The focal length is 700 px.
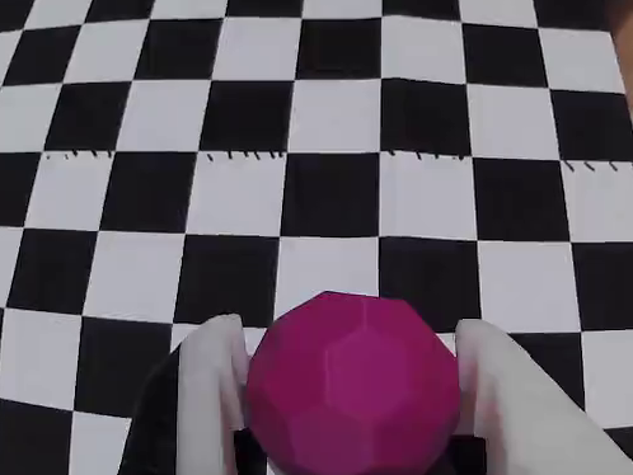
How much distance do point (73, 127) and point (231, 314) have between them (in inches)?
2.68

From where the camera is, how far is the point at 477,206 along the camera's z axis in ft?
0.47

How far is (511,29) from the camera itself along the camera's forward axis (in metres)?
0.16

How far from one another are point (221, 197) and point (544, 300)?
0.07 metres

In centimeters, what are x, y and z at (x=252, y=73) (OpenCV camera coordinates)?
(-1.6, -3.9, 16.1)

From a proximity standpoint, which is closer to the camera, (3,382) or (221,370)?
(221,370)

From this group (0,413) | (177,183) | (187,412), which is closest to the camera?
(187,412)

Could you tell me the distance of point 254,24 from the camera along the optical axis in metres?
0.17

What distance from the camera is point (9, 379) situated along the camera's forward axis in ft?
0.43

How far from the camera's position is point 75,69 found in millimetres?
164

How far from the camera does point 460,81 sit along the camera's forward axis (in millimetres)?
157

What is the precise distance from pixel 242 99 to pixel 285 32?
23 mm

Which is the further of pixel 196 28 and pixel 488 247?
pixel 196 28

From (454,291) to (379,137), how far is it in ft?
0.13

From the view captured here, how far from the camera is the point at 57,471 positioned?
122 millimetres

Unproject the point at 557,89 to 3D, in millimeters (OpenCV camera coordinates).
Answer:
(57, -35, 156)

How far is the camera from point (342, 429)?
3.93 inches
